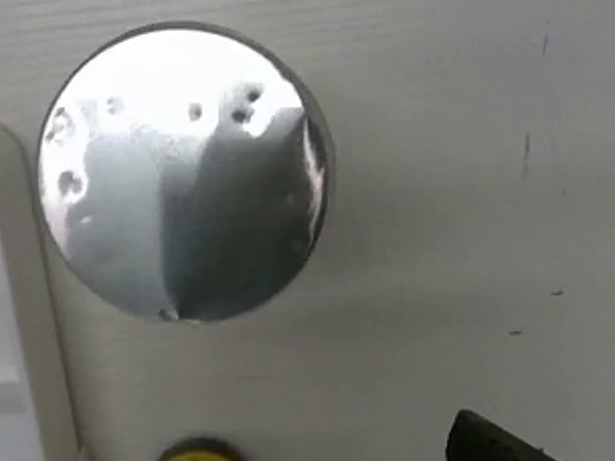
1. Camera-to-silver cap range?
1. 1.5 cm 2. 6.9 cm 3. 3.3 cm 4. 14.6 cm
4.
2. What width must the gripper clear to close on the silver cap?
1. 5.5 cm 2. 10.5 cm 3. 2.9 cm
1.
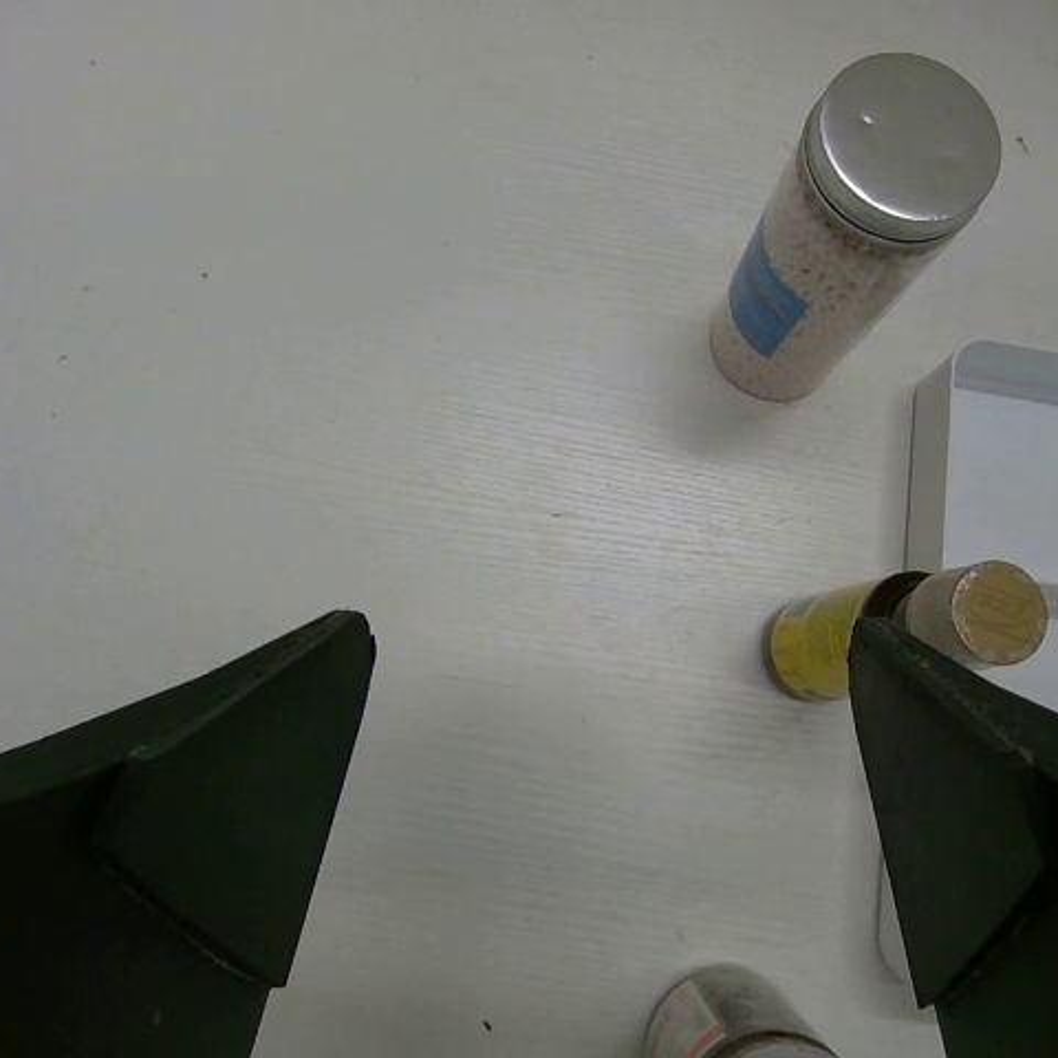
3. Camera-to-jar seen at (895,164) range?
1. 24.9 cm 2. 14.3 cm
1.
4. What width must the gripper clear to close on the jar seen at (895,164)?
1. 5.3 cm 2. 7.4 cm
1.
